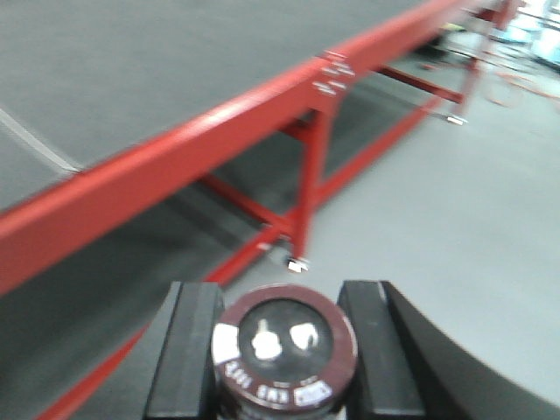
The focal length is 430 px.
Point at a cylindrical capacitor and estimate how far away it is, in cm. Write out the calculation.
Pixel: (284, 346)
Opposite edges: (212, 352), (356, 352)
Size in the image = 356 - 212 = 144 px
Real size ≈ 3.0 cm
Distance = focal length * real size / size in the image = 430 * 3.0 / 144 = 9.0 cm
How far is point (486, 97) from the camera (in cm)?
236.3
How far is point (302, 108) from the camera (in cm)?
86.1
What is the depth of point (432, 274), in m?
1.440
